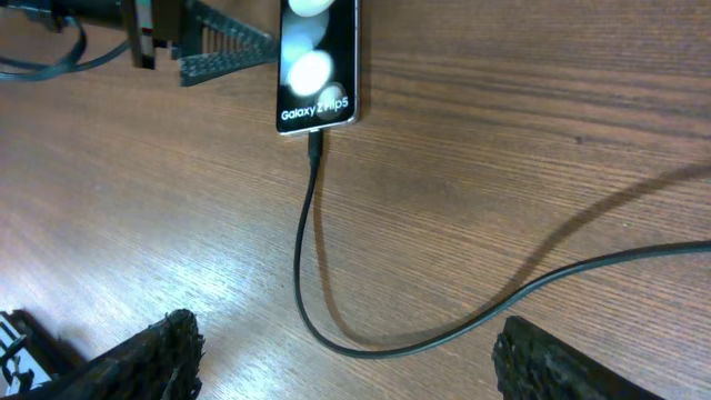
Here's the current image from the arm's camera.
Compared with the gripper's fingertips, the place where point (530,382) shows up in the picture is lower.
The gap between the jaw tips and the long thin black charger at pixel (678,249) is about 16.1 centimetres.
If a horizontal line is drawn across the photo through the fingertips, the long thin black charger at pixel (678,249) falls above it.
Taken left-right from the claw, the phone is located 2.7 centimetres to the left.
